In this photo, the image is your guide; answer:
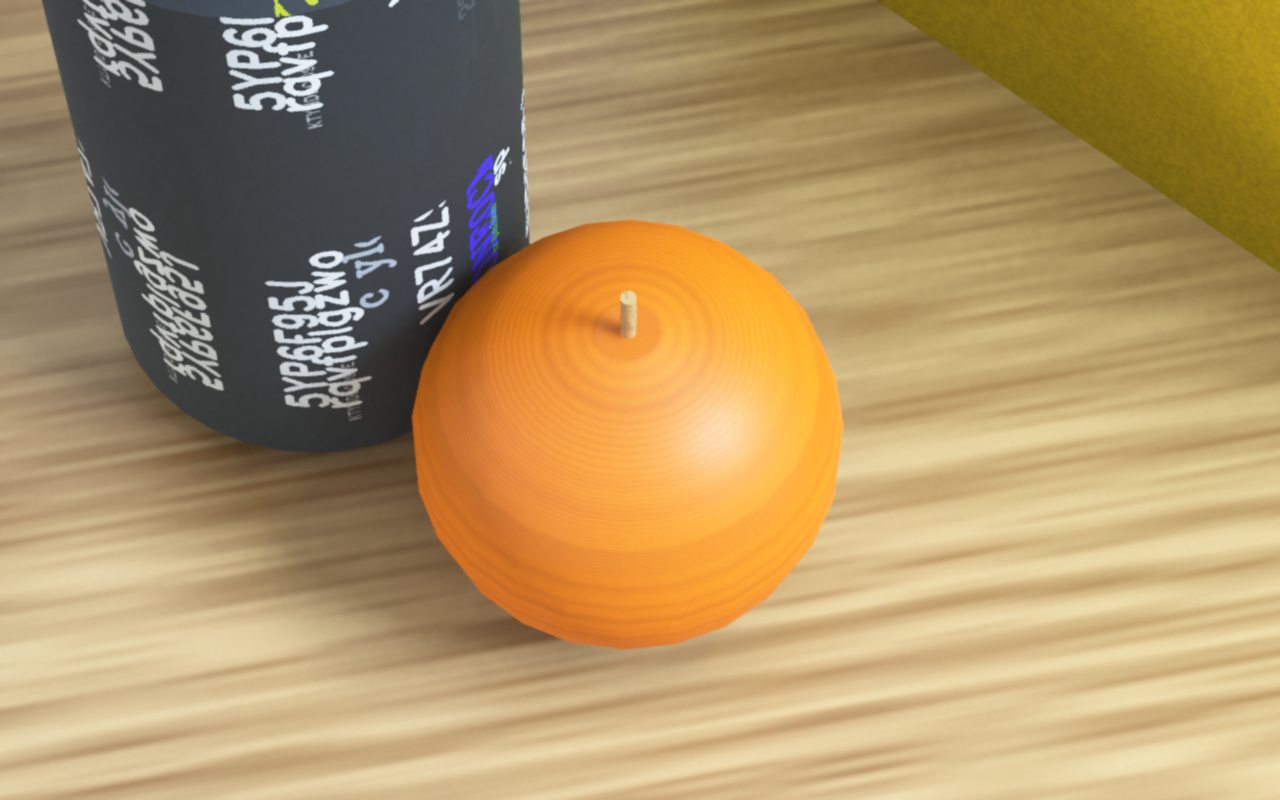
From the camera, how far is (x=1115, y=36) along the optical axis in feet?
1.933

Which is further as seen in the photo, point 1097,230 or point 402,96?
point 1097,230

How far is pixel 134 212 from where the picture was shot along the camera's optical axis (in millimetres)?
528

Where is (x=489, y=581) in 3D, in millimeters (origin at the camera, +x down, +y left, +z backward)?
(29, 24, -536)

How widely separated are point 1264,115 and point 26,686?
9.17 inches

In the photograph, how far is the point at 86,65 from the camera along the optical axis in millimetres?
499

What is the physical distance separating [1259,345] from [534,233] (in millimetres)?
132

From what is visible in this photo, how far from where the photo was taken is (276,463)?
0.584 m

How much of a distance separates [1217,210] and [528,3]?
0.136 meters

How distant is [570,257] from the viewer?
1.750ft

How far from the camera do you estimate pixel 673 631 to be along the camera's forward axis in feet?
1.758

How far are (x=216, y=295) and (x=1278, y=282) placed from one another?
19.6cm

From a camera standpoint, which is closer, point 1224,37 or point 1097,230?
point 1224,37

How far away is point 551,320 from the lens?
52.4 centimetres

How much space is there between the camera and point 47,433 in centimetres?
58.7

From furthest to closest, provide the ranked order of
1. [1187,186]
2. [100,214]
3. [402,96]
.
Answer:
[1187,186], [100,214], [402,96]

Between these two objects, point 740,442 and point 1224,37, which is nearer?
point 740,442

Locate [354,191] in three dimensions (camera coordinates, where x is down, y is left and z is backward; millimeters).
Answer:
(-32, 44, -511)

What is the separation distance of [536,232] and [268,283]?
8.8 cm

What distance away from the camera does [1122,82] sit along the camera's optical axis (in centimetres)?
59.8

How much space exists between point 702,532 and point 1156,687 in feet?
0.305

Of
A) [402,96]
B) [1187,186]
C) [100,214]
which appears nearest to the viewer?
[402,96]

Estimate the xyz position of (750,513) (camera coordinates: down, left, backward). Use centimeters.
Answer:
(1.8, -1.7, -52.3)
